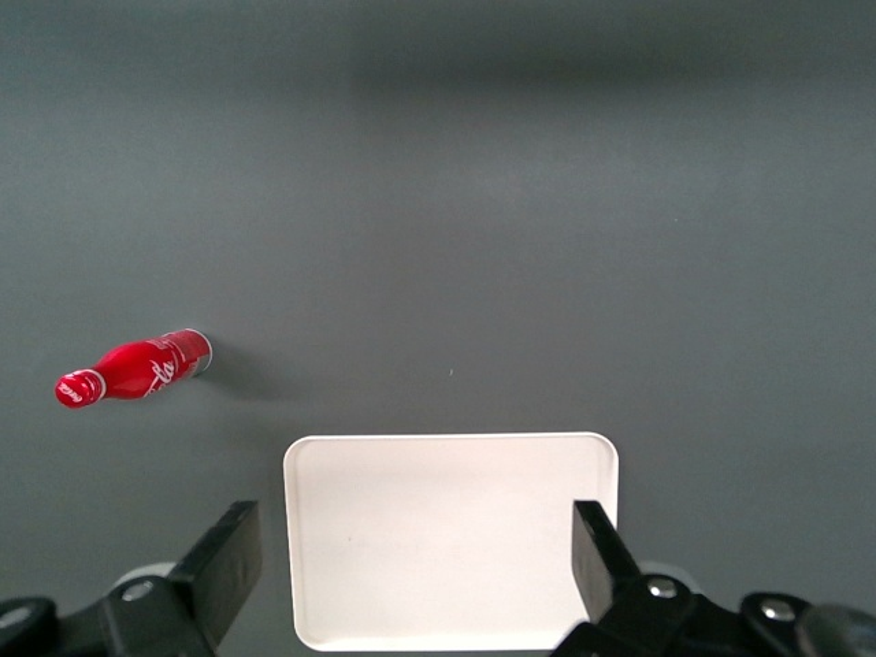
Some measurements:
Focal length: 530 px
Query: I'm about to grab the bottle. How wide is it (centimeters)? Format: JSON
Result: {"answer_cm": 5.3}
